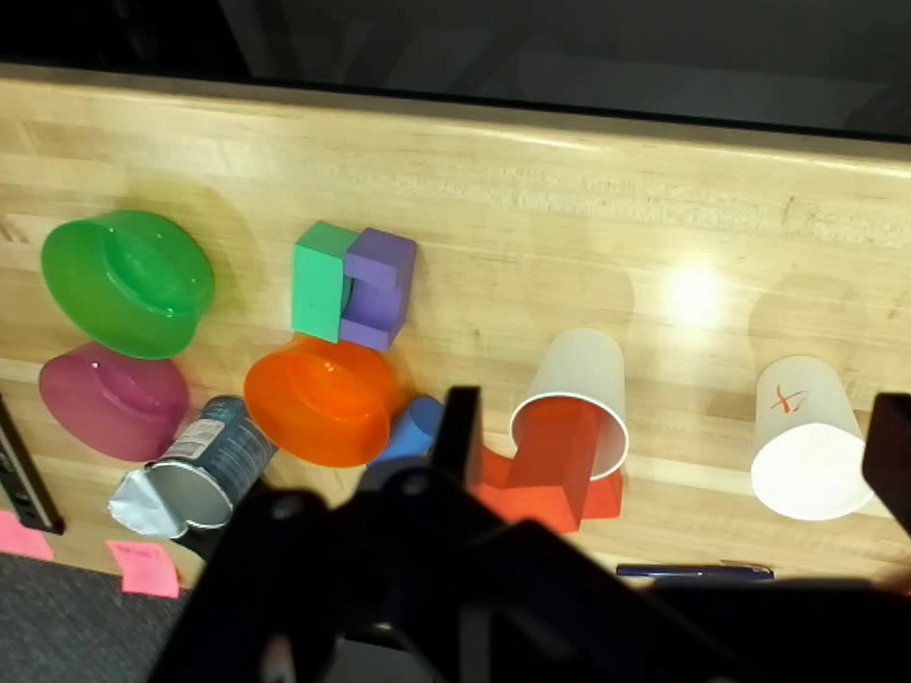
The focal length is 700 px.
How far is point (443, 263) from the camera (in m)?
0.508
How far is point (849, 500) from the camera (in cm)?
45.0
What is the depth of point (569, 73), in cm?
143.5
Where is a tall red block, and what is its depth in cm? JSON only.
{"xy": [556, 462], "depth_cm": 40.5}
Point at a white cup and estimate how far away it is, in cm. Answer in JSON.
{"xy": [586, 360], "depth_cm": 48.0}
